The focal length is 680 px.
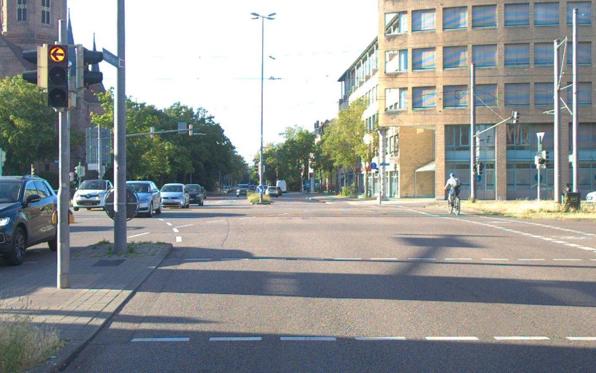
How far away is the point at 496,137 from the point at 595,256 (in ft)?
171

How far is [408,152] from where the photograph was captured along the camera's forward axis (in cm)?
7646

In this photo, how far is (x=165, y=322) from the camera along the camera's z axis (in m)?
7.26

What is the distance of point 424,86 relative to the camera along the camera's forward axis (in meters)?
65.3

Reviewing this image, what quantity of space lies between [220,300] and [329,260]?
4.35 meters

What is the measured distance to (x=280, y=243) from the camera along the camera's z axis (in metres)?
15.6

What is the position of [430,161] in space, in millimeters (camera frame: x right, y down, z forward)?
(14810, -2688, 76497)

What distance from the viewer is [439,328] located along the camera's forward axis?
7.10 meters

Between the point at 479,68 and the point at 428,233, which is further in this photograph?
the point at 479,68

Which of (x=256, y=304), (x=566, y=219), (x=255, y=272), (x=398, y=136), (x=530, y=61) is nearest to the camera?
(x=256, y=304)

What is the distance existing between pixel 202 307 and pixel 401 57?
60.8 m

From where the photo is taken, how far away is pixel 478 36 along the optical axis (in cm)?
6402

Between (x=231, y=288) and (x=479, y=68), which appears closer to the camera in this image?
(x=231, y=288)

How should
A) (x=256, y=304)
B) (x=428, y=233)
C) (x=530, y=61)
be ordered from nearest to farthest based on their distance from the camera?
(x=256, y=304) → (x=428, y=233) → (x=530, y=61)

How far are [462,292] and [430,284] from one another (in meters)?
0.71

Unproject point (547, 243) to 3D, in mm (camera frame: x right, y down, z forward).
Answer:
(5729, 1240, 15894)

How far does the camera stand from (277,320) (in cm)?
733

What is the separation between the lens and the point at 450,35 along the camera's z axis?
64568 mm

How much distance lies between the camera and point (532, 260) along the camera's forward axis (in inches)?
501

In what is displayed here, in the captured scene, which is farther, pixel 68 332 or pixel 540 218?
pixel 540 218

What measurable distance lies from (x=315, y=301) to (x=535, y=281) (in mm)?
3768

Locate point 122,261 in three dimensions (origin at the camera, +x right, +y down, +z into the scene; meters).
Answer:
(-3.18, 1.29, 12.26)

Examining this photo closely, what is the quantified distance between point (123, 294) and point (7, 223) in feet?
14.1
